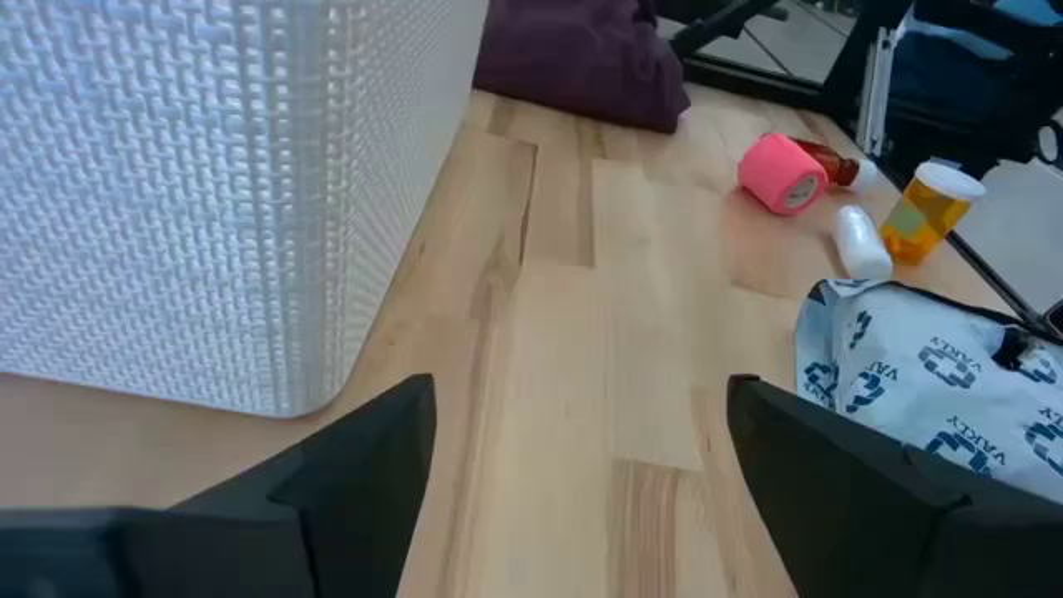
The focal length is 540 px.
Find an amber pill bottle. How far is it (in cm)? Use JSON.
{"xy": [929, 211], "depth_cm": 40.2}
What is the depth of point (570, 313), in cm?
28.1
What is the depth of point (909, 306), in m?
0.27
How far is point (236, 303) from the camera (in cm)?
14.8
